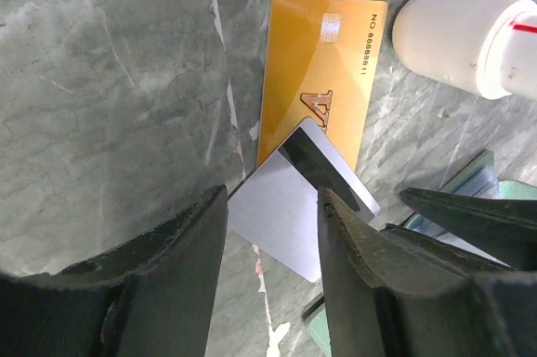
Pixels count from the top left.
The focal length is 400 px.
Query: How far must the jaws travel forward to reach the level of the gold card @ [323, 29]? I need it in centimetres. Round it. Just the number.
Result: 4
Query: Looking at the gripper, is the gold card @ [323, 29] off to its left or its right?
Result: right
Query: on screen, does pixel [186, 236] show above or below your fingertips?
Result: below
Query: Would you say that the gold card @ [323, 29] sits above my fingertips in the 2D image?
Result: yes
